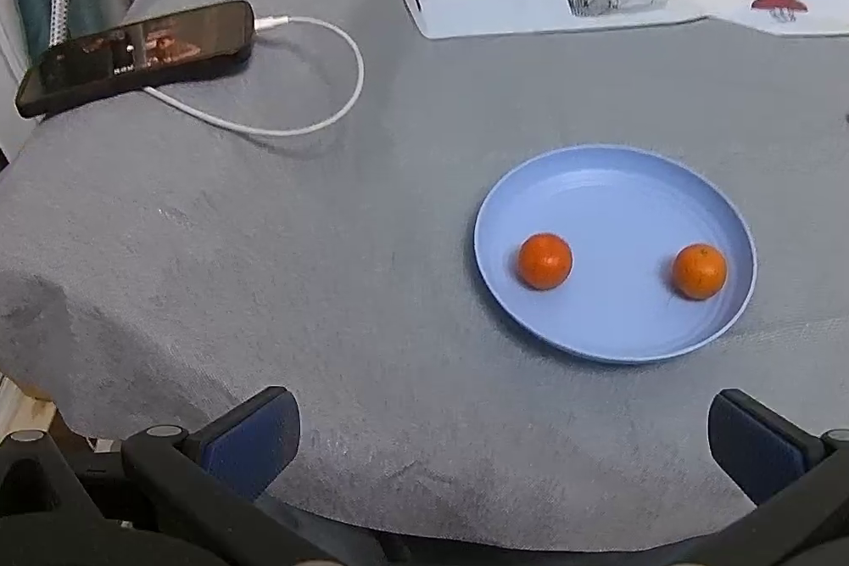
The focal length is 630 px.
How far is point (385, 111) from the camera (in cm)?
49.7
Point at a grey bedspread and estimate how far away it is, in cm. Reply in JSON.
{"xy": [152, 266], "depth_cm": 26.5}
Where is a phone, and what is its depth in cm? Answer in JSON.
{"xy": [194, 44], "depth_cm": 33.9}
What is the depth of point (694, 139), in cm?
54.3
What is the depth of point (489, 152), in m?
0.522
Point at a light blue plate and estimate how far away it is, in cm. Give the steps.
Pixel: (622, 205)
Edge pixels: (476, 254), (755, 254)
Span in pixels = 755 − 476 = 279 px
Actual span ≈ 19.8 cm
Depth = focal length × actual span / span in pixels = 630 × 19.8 / 279 = 44.7 cm
